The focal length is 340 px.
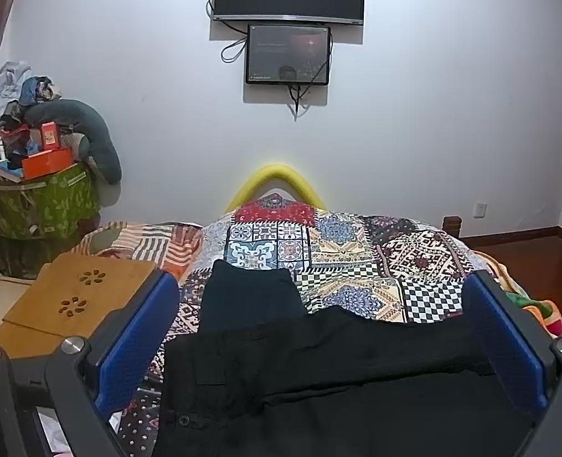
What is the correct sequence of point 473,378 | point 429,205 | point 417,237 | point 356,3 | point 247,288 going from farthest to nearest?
1. point 429,205
2. point 356,3
3. point 417,237
4. point 247,288
5. point 473,378

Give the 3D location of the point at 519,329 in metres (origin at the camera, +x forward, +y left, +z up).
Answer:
(0.071, -0.061, -0.029)

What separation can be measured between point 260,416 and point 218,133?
146.5cm

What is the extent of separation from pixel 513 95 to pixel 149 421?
224.8cm

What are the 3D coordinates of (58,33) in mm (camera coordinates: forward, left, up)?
(1356, 1284, 992)

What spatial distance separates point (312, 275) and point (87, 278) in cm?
59.8

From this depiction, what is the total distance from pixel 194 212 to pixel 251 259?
3.339ft

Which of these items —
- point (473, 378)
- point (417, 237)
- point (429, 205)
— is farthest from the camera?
point (429, 205)

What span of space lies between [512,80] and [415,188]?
3.061ft

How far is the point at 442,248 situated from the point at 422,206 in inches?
44.85

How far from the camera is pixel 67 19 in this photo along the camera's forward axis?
133.1 centimetres

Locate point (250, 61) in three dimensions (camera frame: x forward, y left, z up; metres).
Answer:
(1.441, 0.156, 0.763)

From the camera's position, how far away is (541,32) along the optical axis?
1415 mm

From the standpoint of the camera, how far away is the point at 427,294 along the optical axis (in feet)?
2.18

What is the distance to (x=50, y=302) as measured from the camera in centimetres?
68.9

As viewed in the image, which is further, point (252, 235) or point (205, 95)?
point (205, 95)

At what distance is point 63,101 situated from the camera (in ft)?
4.40

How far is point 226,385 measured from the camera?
47.8 centimetres

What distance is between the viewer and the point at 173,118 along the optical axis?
1.59 metres

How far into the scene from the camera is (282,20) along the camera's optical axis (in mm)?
1365

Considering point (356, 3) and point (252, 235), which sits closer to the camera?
point (252, 235)

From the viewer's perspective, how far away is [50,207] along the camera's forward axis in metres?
1.28
